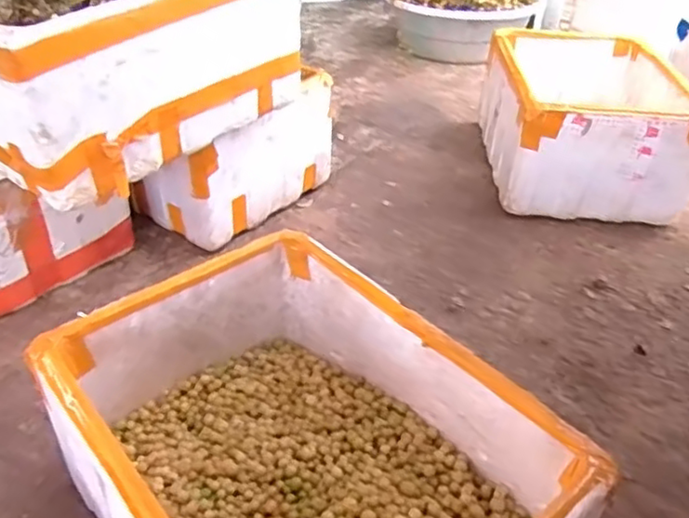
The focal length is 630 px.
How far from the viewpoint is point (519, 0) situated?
220.4cm

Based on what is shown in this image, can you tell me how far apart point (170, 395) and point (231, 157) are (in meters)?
0.529

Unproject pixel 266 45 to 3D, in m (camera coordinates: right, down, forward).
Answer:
(-0.146, -0.399, 1.162)

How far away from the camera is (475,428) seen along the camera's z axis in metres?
0.827

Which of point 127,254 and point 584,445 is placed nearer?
point 584,445

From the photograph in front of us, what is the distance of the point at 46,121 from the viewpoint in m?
0.882

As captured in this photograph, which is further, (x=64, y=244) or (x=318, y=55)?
(x=318, y=55)

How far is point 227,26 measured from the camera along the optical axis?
107.8 cm

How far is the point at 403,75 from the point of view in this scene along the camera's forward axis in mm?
2152

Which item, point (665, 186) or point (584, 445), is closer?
point (584, 445)

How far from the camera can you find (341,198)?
62.02 inches

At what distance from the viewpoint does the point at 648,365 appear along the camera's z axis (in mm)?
1232

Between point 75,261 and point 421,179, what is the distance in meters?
0.888

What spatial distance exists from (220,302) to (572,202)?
3.144 feet

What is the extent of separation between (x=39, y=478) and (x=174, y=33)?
0.716 m

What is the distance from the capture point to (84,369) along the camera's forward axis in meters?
0.834

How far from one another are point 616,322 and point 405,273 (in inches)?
17.07

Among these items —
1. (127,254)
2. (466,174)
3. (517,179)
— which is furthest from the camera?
(466,174)

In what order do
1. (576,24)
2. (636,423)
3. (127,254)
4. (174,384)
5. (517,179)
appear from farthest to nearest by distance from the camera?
(576,24) > (517,179) > (127,254) > (636,423) > (174,384)

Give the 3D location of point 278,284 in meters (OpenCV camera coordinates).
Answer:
(-0.108, 0.040, 1.027)

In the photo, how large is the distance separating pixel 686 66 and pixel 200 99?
55.29 inches

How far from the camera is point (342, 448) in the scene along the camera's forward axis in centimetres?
85.6

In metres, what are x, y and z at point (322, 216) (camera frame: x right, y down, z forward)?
(-0.054, -0.103, 1.507)
